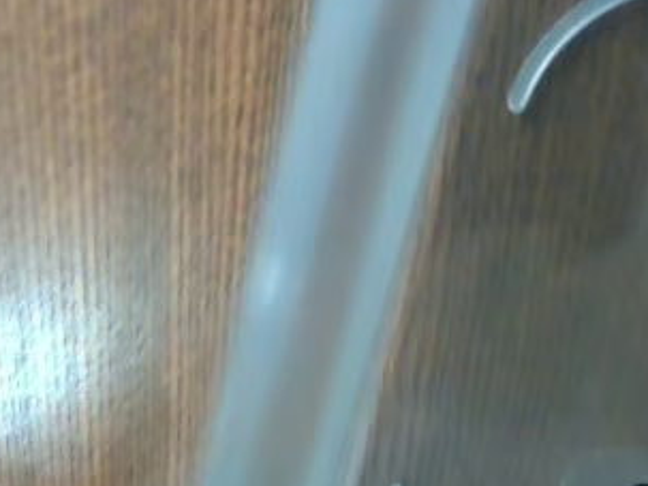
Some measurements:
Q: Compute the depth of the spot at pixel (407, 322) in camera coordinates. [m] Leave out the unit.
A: 0.143
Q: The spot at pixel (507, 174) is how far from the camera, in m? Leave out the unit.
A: 0.128
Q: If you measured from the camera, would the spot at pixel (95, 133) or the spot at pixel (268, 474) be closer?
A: spot at pixel (95, 133)
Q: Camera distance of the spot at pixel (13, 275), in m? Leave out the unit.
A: 0.154
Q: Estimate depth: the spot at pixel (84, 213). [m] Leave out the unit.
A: 0.146
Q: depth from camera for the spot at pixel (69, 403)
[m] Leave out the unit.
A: 0.167
